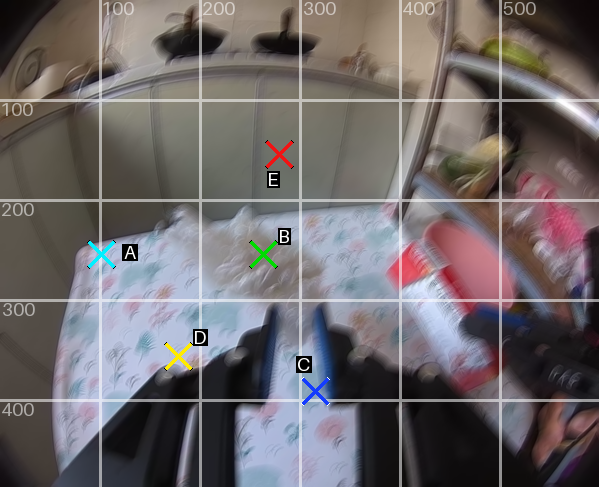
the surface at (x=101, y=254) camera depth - 0.248 meters.
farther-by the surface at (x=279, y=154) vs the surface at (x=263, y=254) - 0.787 meters.
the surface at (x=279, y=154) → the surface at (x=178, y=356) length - 0.894 meters.
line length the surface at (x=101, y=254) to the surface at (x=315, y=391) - 0.334 meters.
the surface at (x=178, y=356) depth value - 0.183 meters.
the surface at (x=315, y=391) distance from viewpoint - 0.180 meters.
